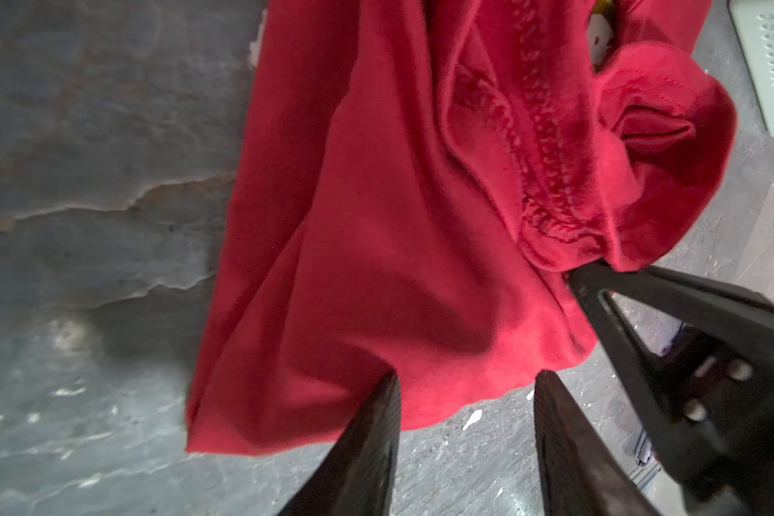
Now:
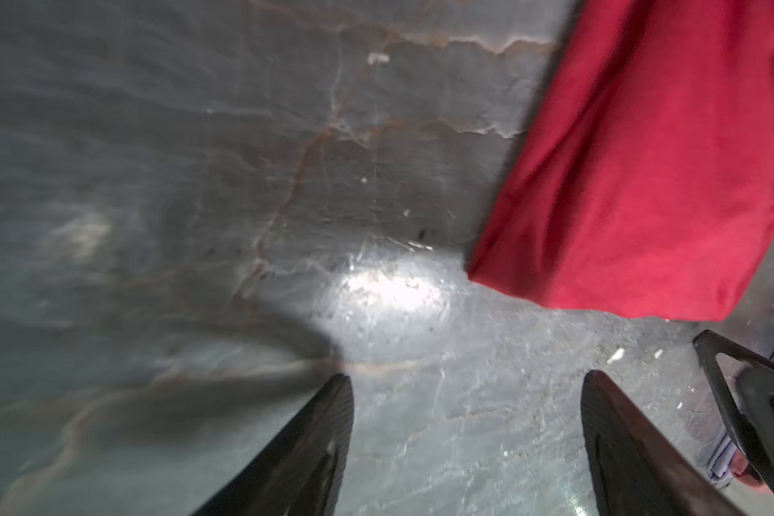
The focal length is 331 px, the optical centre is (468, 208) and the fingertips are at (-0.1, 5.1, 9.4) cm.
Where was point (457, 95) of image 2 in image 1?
[67, 272]
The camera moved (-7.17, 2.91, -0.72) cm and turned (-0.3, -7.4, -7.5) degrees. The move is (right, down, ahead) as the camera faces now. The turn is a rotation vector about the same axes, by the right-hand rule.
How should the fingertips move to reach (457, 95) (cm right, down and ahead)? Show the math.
Match in image 1: (67, 272)
Lens distortion: small
Corrected for the turn = (67, 272) rotated by (0.3, 7.4, 7.5) degrees = (155, 219)
Parallax in x = 155 − 457 = -302 px
Pixels from centre = 155 − 468 = -313 px
Depth = (focal length × move right − pixels from centre × move ahead) ÷ parallax = (331 × (-7.17) − (-313) × (-0.72)) ÷ (-302) = (-2373.27 − 225.36) ÷ (-302) = -2598.63 ÷ (-302) = 8.6 cm
Right of the camera ≈ -0.3 cm
Down from the camera ≈ -2.7 cm
Offset = (right, down, depth) − fingertips = (-0.3, -2.7, 8.6) − (-0.1, 5.1, 9.4) = (-0.2, -7.8, -0.8) cm
Would closing now pinch that exact spot? no
